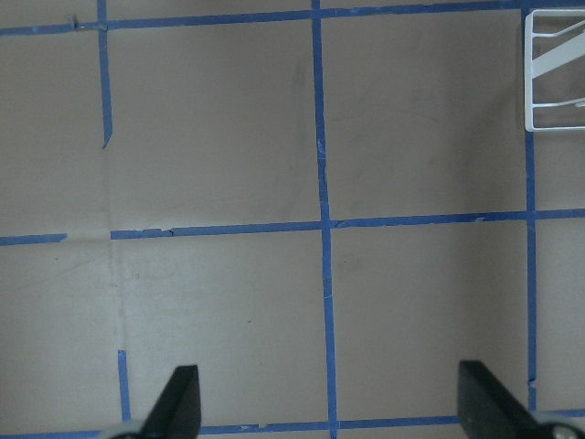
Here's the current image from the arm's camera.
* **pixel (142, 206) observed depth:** 494 mm
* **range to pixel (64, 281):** 499 mm
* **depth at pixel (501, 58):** 481 mm
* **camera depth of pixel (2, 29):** 483 mm
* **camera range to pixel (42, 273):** 499 mm
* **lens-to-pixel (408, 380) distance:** 503 mm
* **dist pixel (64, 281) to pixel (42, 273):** 27 mm
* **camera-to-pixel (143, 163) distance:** 491 mm
